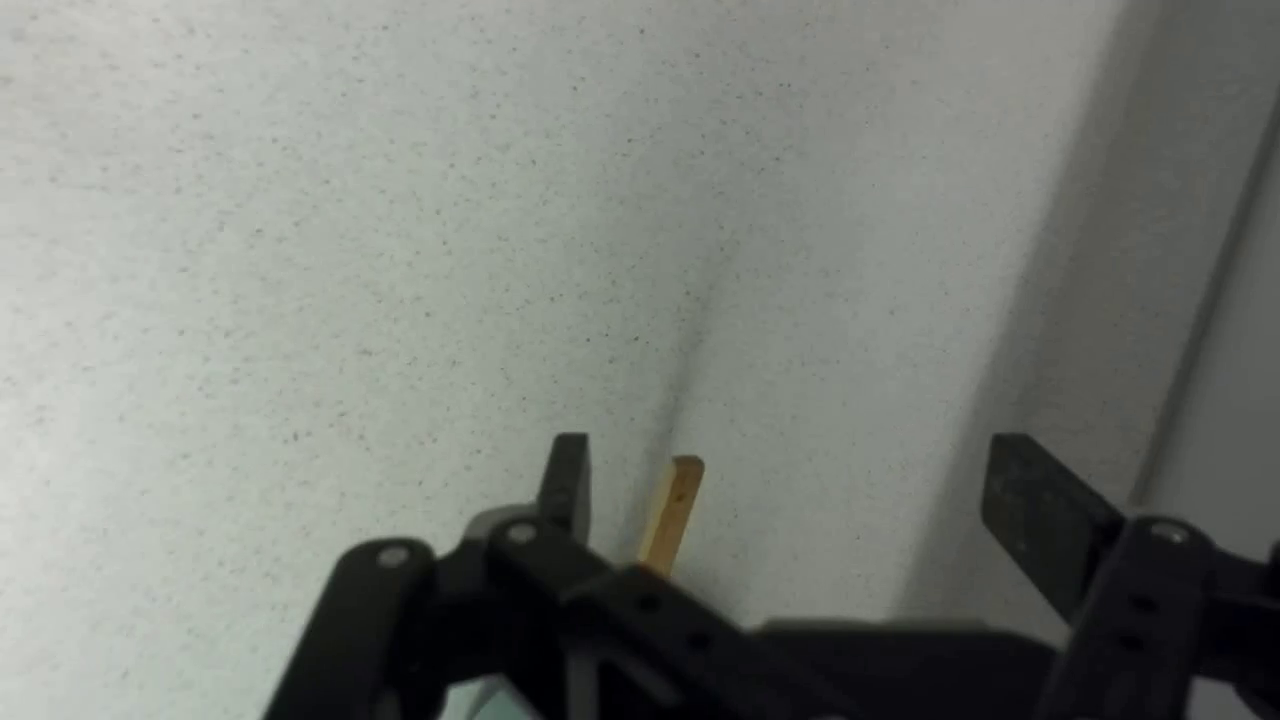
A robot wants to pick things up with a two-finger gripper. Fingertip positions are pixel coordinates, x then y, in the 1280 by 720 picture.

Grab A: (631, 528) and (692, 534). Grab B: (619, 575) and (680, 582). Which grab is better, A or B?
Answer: A

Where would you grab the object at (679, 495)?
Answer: [[636, 499], [701, 509]]

